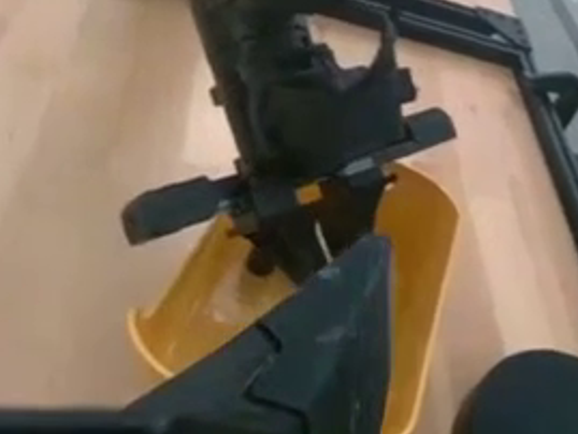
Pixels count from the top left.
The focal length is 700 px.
Question: What's the distance from my viewpoint to point (x=310, y=50)?
Answer: About 35.2cm from the camera.

Question: I'd like the distance from the camera to point (x=11, y=76).
Answer: It's about 53.0cm away.

Question: What's the range from the camera to point (x=495, y=420)?
Answer: Point (x=495, y=420) sits about 41.2cm away.

Question: Quick one: depth of point (x=353, y=99)?
Answer: Around 31.4cm.

Question: In this image, is point (x=340, y=299) over 3cm away from the camera?
Answer: yep

